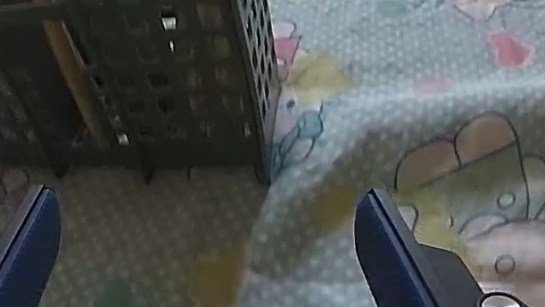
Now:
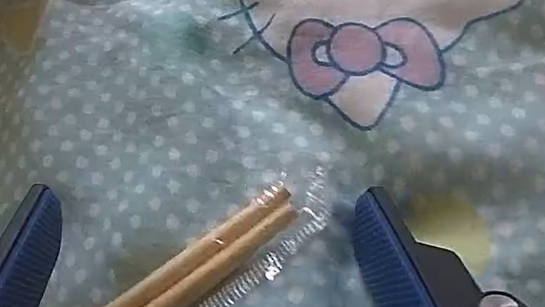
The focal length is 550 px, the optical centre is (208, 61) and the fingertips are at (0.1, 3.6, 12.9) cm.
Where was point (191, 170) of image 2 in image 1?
out of view
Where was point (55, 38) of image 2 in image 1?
out of view
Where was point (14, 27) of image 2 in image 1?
[201, 285]
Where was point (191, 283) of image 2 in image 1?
out of view
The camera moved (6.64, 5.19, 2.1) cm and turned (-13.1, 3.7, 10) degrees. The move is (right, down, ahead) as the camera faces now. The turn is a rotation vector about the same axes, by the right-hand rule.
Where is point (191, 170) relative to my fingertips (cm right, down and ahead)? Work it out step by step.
In image 1: out of view, so can't triangulate
Depth by eye ≈ 13.5 cm
Right of the camera = (x - centre x) × depth / focal length = (191 - 208) × 13.5 / 550 = -0.4 cm
Down from the camera = (y - centre y) × depth / focal length = (170 - 61) × 13.5 / 550 = 2.7 cm
From the fingertips = (right, down, depth) - fingertips = (-0.4, 2.7, 13.5) - (0.1, 3.6, 12.9) = (-0.5, -0.9, 0.6) cm
Would the fingertips close on that exact spot? maybe
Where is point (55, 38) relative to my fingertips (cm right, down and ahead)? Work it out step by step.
In image 1: out of view, so can't triangulate
Depth by eye ≈ 17.9 cm
Right of the camera = (x - centre x) × depth / focal length = (55 - 208) × 17.9 / 550 = -5.0 cm
Down from the camera = (y - centre y) × depth / focal length = (38 - 61) × 17.9 / 550 = -0.7 cm
From the fingertips = (right, down, depth) - fingertips = (-5.0, -0.7, 17.9) - (0.1, 3.6, 12.9) = (-5.1, -4.3, 5.0) cm
Would the fingertips close on that exact spot? no
